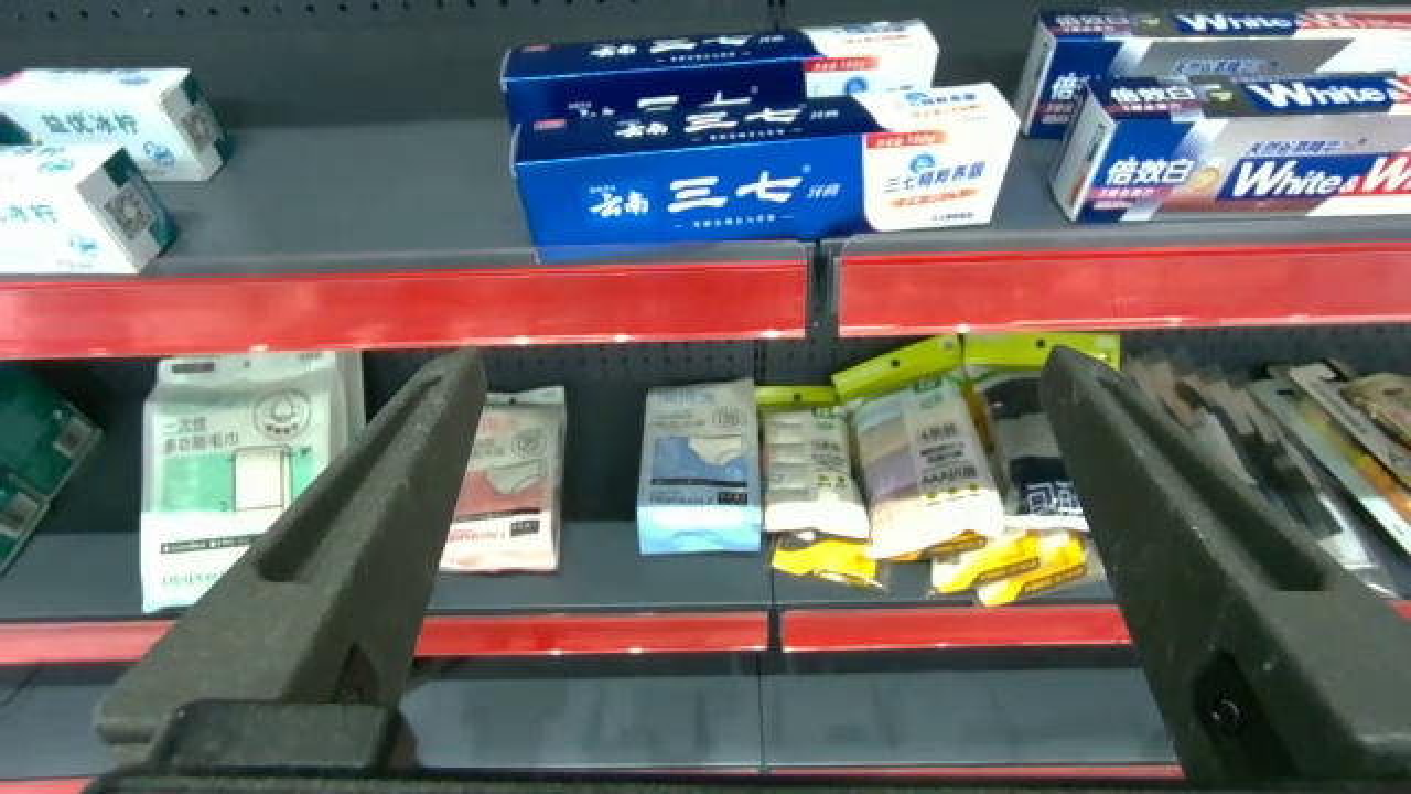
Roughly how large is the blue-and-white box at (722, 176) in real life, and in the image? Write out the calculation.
Real size ≈ 21.1 cm
Endpoints: (521, 193), (1011, 152)
Size in the image = √((1011 - 521)² + (193 - 152)²) = 492 px
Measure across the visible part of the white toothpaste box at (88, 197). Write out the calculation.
Real size ≈ 5.7 cm
Endpoints: (88, 146), (88, 272)
Size in the image = 272 - 146 = 126 px
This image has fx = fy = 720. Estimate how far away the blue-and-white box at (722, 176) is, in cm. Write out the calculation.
Distance from the camera = focal length × real size / size in the image = 720 × 21.1 / 492 = 30.9 cm
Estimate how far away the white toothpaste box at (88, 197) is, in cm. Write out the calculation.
Distance from the camera = focal length × real size / size in the image = 720 × 5.7 / 126 = 32.6 cm
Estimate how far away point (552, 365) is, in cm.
77.1
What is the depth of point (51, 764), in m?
0.930
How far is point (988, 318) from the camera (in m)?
0.342
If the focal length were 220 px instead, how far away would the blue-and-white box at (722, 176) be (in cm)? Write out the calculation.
Distance from the camera = focal length × real size / size in the image = 220 × 21.1 / 492 = 9.4 cm
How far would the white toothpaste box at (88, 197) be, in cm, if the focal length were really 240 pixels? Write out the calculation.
Distance from the camera = focal length × real size / size in the image = 240 × 5.7 / 126 = 10.9 cm
